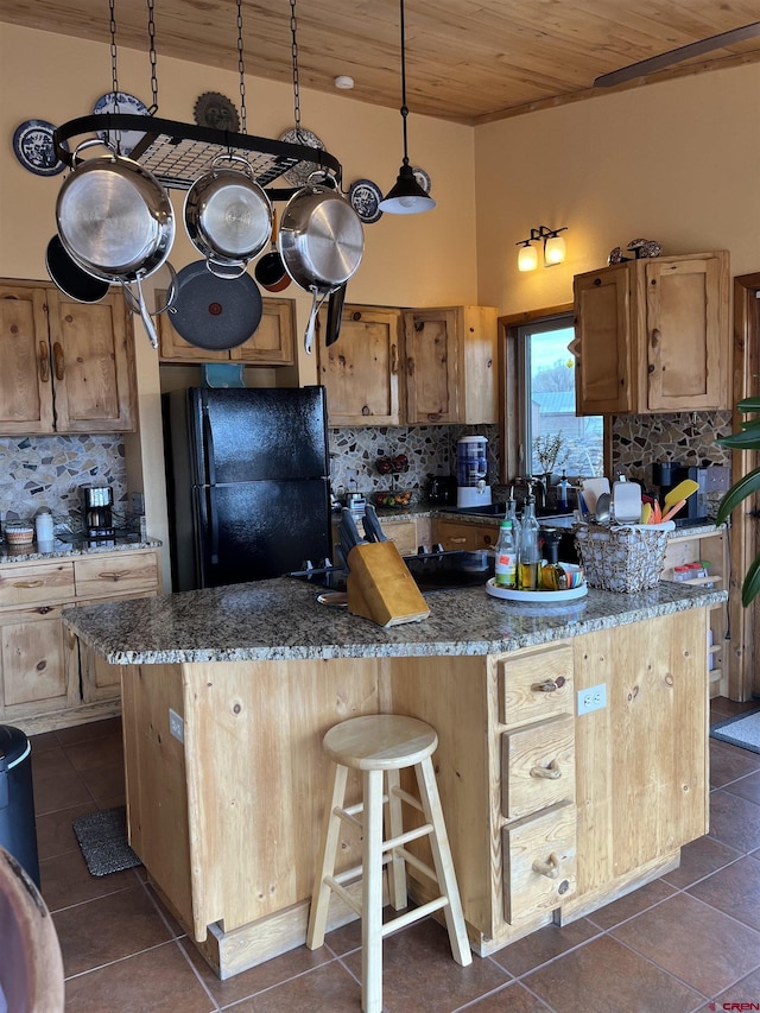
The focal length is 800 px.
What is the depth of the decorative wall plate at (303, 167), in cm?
451.2
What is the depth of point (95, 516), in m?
4.41
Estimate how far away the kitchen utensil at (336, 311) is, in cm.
257.2
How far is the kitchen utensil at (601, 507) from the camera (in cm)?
245.3
